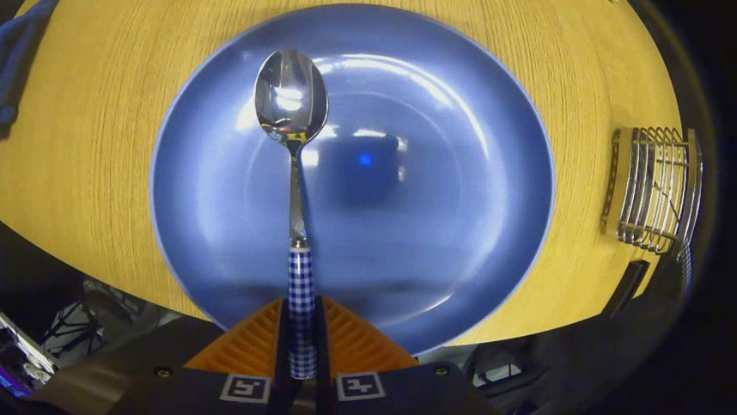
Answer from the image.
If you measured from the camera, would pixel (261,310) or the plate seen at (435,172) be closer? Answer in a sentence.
Weighing pixel (261,310) against the plate seen at (435,172) for camera distance, the nearer is pixel (261,310).
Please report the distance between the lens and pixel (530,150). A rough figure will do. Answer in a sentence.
Along the camera's viewing axis, pixel (530,150) is 5 inches out.
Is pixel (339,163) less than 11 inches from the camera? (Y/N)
Y
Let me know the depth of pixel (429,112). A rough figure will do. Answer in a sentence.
The range from the camera to pixel (429,112) is 5 inches.
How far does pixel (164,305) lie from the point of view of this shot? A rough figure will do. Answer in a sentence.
The distance between the lens and pixel (164,305) is 6 inches.
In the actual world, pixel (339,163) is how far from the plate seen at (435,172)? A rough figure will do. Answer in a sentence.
The distance of pixel (339,163) from the plate seen at (435,172) is about 2 inches.
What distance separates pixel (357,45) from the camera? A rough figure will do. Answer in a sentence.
Measured from the camera, pixel (357,45) is 5 inches away.
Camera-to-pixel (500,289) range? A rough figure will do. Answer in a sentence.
Measured from the camera, pixel (500,289) is 6 inches away.
